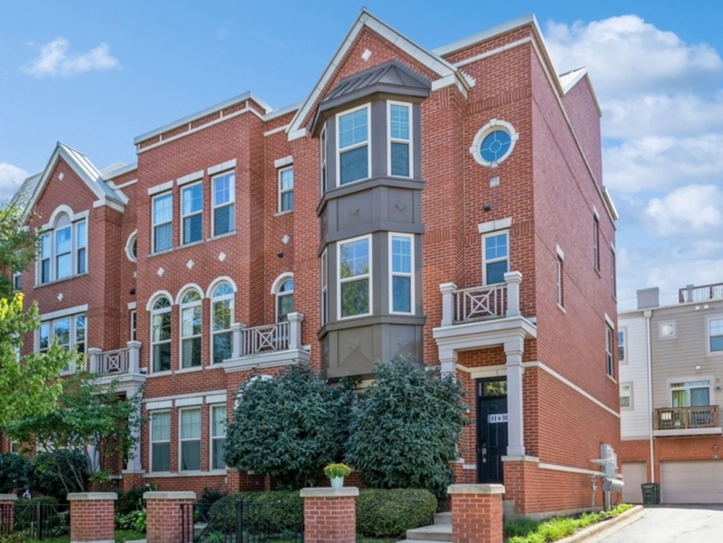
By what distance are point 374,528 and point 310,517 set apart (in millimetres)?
2005

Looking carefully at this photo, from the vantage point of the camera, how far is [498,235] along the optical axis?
19828 millimetres

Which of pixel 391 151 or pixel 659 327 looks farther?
pixel 659 327

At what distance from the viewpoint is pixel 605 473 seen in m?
23.1

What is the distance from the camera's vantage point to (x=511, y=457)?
17.5 meters

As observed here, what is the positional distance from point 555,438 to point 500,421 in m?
1.40

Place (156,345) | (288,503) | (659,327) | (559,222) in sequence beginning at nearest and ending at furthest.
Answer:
(288,503)
(559,222)
(156,345)
(659,327)

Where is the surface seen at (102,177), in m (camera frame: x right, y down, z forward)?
(-8.69, -3.16, 29.25)

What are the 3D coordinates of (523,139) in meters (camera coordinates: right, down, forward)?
(3.66, -2.99, 19.70)

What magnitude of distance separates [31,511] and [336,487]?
904 cm

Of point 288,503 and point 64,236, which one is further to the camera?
point 64,236

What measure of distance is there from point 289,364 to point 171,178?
8.46 m

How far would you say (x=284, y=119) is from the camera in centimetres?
2488

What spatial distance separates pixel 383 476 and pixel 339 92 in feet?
30.6

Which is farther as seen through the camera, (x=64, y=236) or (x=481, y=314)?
(x=64, y=236)

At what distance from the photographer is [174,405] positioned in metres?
25.0

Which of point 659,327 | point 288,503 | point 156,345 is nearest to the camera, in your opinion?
point 288,503

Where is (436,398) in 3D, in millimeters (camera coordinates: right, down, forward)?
(1527, 2599, 17812)

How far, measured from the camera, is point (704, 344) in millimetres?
37125

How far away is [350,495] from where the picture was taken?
14867mm

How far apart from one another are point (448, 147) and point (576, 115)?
7025 millimetres

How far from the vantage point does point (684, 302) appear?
3859cm

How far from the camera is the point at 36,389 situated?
54.2 ft
